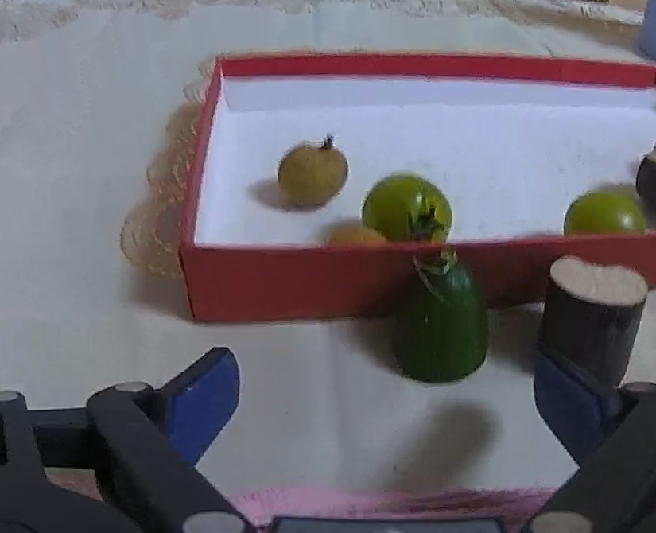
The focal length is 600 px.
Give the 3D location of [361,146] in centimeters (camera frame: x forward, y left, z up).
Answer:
(30.4, -1.7, 6.2)

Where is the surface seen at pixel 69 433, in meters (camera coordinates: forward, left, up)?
(0.092, 0.044, -0.029)

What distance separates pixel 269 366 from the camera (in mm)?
188

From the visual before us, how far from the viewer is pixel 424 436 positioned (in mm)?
167

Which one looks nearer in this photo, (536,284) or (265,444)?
(265,444)

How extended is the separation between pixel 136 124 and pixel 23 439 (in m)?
0.28

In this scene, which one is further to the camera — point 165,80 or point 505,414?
point 165,80

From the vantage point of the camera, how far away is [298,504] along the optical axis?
139 millimetres

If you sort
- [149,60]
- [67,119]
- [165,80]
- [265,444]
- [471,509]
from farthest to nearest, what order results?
[149,60], [165,80], [67,119], [265,444], [471,509]

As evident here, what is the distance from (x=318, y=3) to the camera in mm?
552

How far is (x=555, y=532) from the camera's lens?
59 millimetres

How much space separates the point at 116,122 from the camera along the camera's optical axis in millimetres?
333

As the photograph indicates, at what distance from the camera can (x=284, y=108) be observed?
0.34 meters

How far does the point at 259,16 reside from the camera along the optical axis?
0.51 m

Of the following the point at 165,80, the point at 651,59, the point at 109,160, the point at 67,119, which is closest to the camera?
the point at 109,160

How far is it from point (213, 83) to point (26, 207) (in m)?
0.12

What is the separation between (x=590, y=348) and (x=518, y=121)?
0.664 feet

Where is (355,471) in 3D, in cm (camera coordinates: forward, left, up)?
(15.7, -0.7, -5.7)

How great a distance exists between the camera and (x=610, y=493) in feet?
0.21

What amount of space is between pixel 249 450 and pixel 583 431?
0.308ft

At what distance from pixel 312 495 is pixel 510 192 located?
18.3cm

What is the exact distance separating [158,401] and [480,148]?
0.815ft

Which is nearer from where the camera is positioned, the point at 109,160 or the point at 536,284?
the point at 536,284
